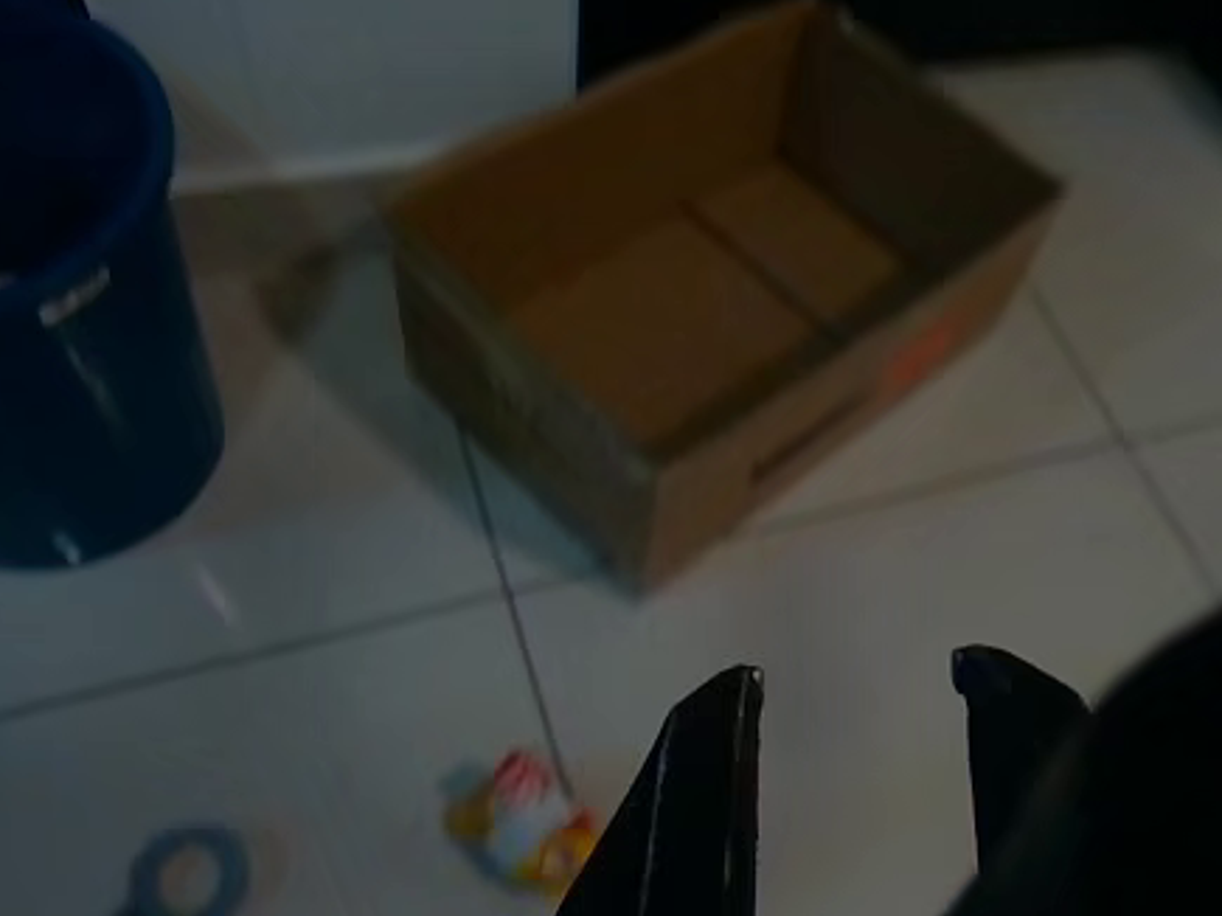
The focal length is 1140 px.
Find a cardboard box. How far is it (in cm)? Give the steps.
Location: (723, 245)
Endpoints: (473, 431), (923, 85)
Size in the image = √((923 − 473)² + (431 − 85)²) = 568 px
Actual size ≈ 48.0 cm
Distance = focal length × actual size / size in the image = 1140 × 48.0 / 568 = 96.3 cm
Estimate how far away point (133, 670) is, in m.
0.793
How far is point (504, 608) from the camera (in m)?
0.858
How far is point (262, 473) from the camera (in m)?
0.881
